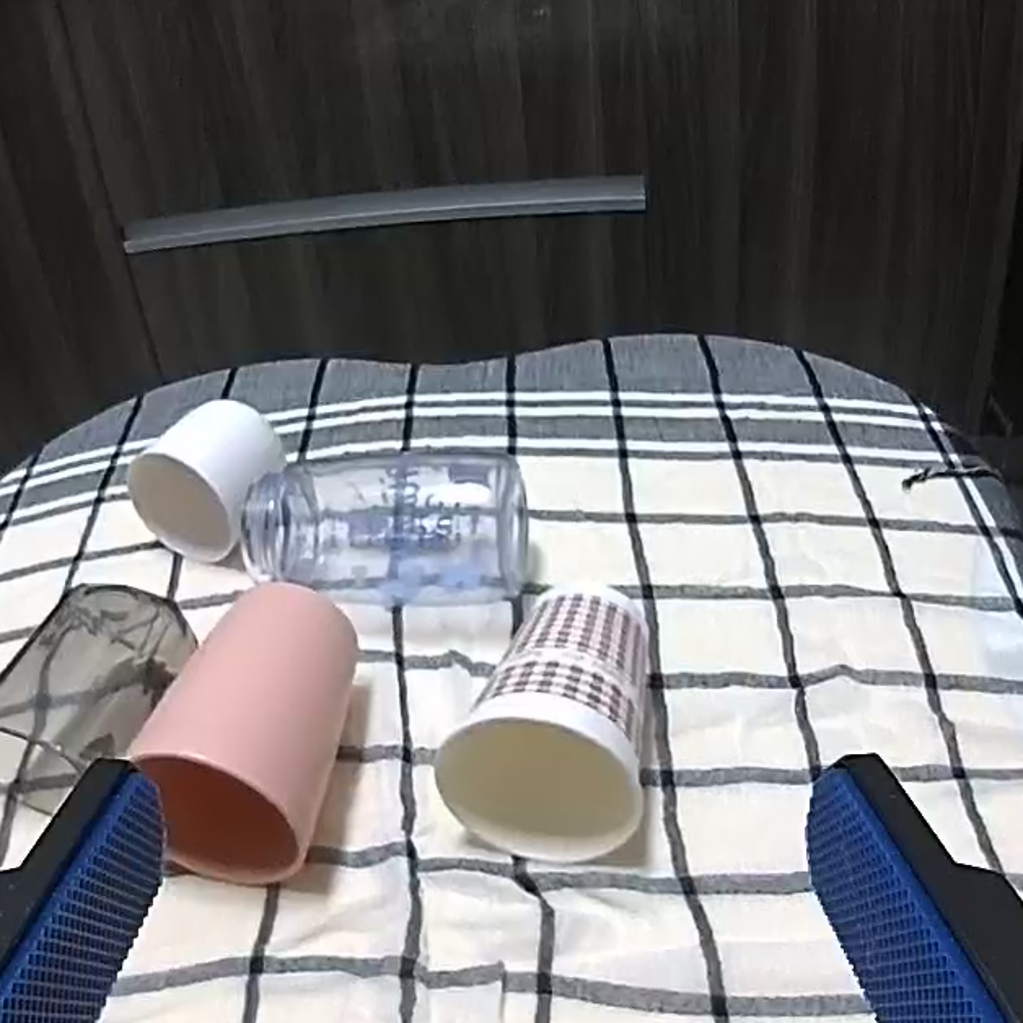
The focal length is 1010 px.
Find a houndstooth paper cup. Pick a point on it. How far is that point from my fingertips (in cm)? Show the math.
Where the fingertips would meet: at (492, 782), depth ≈ 12.9 cm
Houndstooth paper cup: at (536, 771), depth ≈ 32.9 cm
Ahead = object depth − fingertip depth = 32.9 − 12.9 = 20.0 cm
Right of the fingertips ≈ 1.7 cm
Down from the fingertips ≈ 5.2 cm
Distance = √(ahead² + right² + down²) = √(20.0² + 1.7² + 5.2²) = 20.7 cm
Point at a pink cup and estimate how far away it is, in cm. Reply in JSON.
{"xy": [238, 742], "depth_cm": 32.5}
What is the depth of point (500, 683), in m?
0.34
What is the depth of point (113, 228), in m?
1.07
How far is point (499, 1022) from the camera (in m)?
0.30
